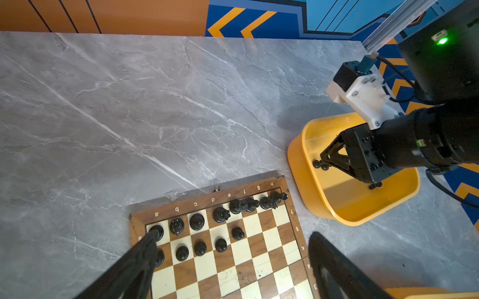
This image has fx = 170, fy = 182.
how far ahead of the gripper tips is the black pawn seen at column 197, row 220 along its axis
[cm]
Approx. 9.8 centimetres
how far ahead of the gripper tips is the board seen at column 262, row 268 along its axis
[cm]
Approx. 7.7 centimetres
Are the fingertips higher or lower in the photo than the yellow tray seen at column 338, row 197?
Lower
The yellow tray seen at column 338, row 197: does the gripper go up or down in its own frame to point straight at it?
Down
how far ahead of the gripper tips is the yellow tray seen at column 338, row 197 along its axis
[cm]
Approx. 18.6 centimetres
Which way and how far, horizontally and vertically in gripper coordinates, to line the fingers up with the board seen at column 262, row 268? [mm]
42 millimetres right, 161 millimetres down
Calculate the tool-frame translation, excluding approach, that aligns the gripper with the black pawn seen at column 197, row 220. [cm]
4.7 centimetres left, 9.5 centimetres down
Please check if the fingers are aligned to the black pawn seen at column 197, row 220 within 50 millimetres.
No
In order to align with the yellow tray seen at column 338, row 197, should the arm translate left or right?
Right
